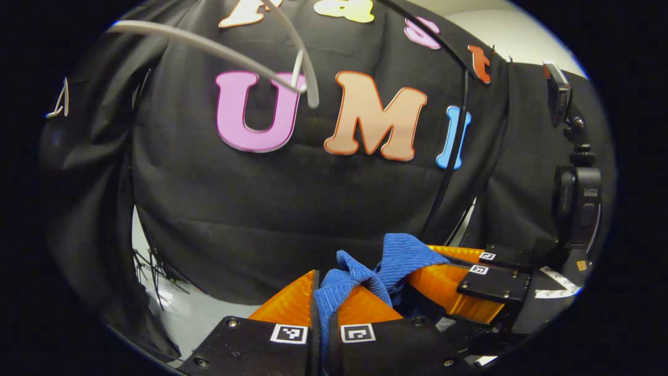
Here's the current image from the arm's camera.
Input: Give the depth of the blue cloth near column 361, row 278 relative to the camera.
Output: It's 118 mm away.
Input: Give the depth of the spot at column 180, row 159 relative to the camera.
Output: It's 505 mm away.
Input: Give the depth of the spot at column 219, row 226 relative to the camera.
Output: It's 606 mm away.
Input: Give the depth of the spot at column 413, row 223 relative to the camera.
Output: It's 750 mm away.
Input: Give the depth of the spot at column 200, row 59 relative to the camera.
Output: It's 394 mm away.
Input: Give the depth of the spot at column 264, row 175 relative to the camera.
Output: It's 570 mm away.
